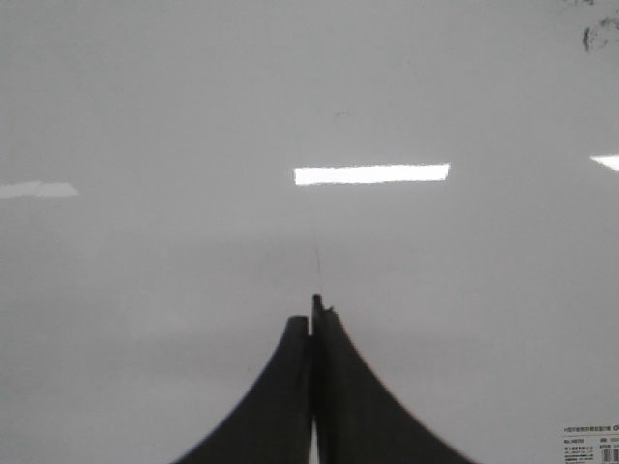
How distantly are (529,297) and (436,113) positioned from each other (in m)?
0.131

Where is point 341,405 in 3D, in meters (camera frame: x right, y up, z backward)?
(0.006, -0.029, -0.075)

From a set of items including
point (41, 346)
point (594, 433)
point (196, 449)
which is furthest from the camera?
point (41, 346)

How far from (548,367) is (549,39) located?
0.690 feet

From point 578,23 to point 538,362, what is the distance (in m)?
0.219

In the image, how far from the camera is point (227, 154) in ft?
1.040

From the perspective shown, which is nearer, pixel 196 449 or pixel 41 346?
pixel 196 449

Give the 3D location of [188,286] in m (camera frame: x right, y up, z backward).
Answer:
(-0.078, -0.043, -0.314)

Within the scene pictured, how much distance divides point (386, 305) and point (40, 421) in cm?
24.3

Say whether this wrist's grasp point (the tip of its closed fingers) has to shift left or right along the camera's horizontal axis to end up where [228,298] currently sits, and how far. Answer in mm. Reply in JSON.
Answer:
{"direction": "left", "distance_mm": 54}

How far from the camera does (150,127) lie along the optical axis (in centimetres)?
32.1

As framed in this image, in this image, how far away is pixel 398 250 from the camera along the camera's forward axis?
306 mm

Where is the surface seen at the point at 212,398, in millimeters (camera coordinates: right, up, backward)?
(-61, -115, -310)

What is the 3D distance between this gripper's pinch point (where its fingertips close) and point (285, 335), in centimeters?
1.9

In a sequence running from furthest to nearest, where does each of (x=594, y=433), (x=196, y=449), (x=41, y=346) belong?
(x=41, y=346) → (x=594, y=433) → (x=196, y=449)

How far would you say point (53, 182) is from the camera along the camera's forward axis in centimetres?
32.4

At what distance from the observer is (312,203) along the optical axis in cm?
31.1

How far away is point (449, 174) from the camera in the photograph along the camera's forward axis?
1.013 ft

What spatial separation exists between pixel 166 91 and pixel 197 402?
20.6 centimetres

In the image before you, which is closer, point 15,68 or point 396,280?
point 396,280

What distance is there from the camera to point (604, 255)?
0.301 m

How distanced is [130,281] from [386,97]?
209mm

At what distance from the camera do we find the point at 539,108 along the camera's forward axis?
0.309 metres

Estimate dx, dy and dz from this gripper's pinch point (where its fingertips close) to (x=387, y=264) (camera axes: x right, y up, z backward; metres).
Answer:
(0.049, 0.004, -0.190)

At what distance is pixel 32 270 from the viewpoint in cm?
32.3

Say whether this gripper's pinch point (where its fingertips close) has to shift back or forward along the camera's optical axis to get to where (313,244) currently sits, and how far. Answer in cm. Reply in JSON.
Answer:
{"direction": "forward", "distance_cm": 19.3}

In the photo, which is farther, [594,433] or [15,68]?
[15,68]
